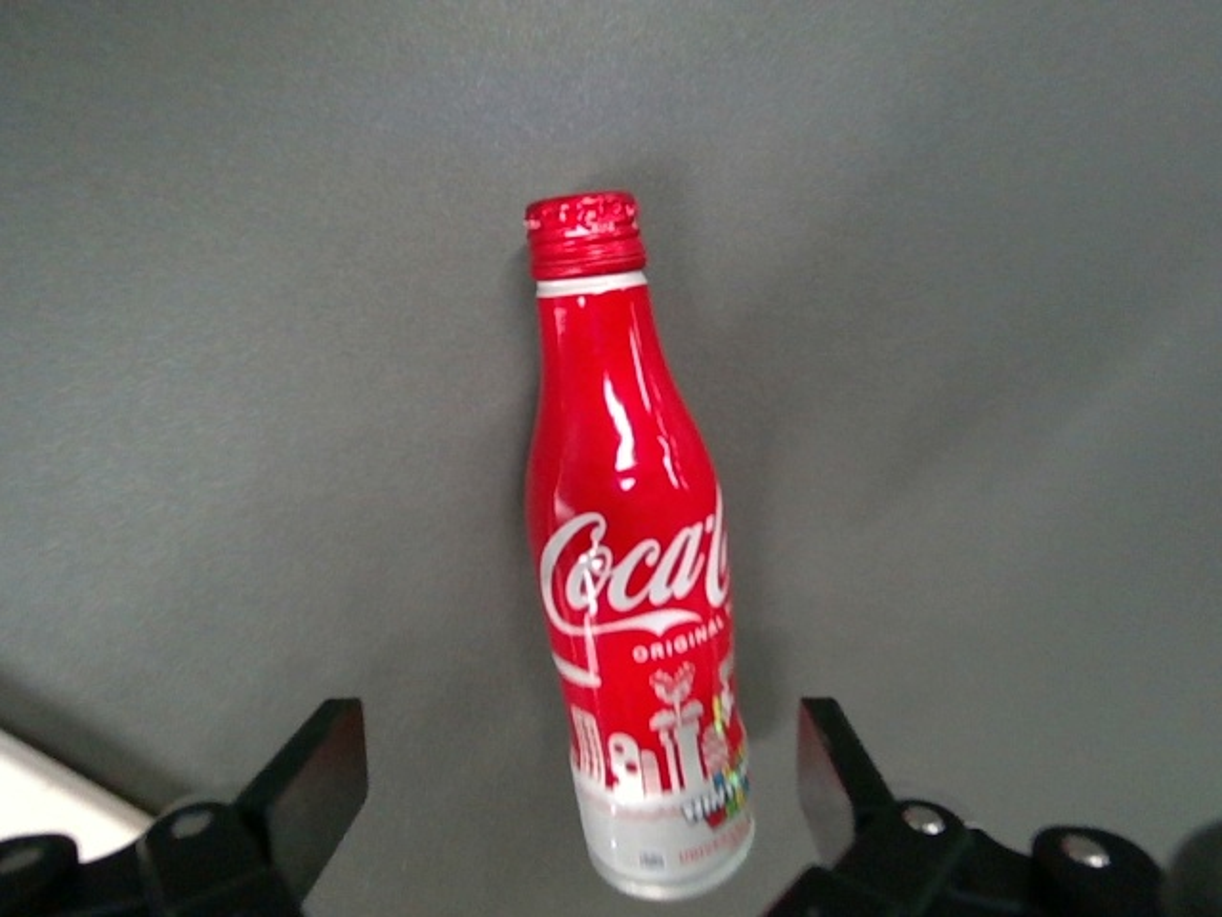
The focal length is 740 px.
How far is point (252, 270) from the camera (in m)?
0.187
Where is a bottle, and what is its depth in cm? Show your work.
Position in the image: (631, 575)
Opposite edges: (533, 561), (726, 534)
Size in the image = √((726 - 533)² + (561 - 534)²) = 195 px
Physical size ≈ 4.7 cm
Depth = focal length · physical size / size in the image = 740 · 4.7 / 195 = 17.8 cm
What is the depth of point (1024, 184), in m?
0.213
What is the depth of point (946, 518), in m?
0.236
